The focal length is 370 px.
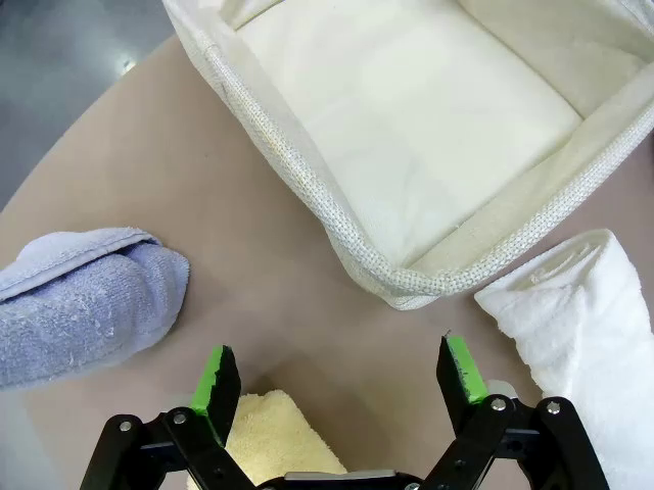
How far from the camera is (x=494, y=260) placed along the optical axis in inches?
3.98

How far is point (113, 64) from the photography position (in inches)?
55.97

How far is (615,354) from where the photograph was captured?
0.143 meters

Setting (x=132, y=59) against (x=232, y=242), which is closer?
(x=232, y=242)

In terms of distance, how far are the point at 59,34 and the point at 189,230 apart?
2407mm

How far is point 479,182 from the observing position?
234 millimetres

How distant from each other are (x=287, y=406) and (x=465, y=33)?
0.303 metres

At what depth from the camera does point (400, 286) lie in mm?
105

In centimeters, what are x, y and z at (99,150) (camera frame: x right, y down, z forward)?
(-21.1, -9.3, 29.3)

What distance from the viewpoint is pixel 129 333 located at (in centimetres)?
18.2

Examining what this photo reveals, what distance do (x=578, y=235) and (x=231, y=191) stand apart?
10.13 inches

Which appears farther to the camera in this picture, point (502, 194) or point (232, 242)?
point (232, 242)

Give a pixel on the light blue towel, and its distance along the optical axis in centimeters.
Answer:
(83, 307), 14.8 centimeters

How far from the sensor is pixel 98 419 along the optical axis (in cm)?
26.4

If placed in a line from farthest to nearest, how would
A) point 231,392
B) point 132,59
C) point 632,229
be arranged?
point 132,59 → point 632,229 → point 231,392

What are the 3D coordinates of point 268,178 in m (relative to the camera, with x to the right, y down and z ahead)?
(-0.042, -0.052, 0.263)

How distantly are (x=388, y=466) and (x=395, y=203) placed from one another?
18.3 cm

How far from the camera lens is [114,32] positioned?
4.795ft
